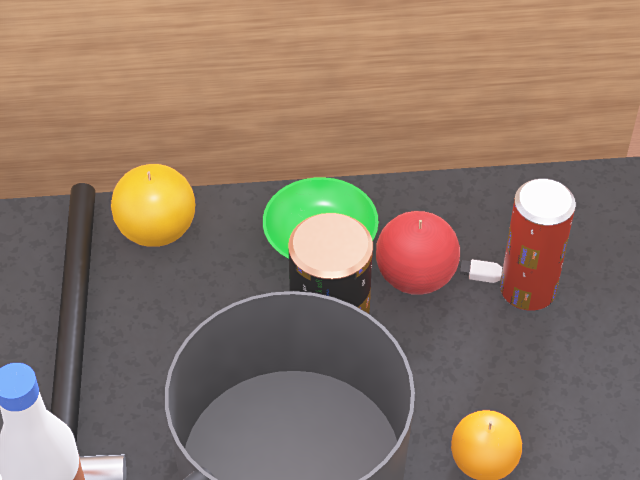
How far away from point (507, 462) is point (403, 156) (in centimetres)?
74.8

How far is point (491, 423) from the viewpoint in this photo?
113.9cm

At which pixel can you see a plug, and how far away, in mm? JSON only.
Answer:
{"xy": [481, 270], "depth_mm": 1308}

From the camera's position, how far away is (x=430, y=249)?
1.25 m

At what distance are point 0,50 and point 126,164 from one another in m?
0.24

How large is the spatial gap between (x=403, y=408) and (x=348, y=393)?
0.299ft

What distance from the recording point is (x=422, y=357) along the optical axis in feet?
4.13

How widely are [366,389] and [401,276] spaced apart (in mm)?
113

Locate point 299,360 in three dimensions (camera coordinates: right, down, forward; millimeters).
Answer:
(-18, 108, 1233)

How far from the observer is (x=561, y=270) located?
1.32m

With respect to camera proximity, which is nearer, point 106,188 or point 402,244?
point 402,244

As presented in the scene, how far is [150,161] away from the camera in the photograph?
1793mm

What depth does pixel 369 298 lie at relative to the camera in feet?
4.11

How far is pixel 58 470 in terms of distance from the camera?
1024 mm

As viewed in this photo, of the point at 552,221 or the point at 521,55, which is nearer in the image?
the point at 552,221

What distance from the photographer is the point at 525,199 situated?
1204 mm

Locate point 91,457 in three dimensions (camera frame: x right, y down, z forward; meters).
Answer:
(-0.194, 0.184, 1.165)

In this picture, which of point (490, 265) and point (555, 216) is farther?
point (490, 265)
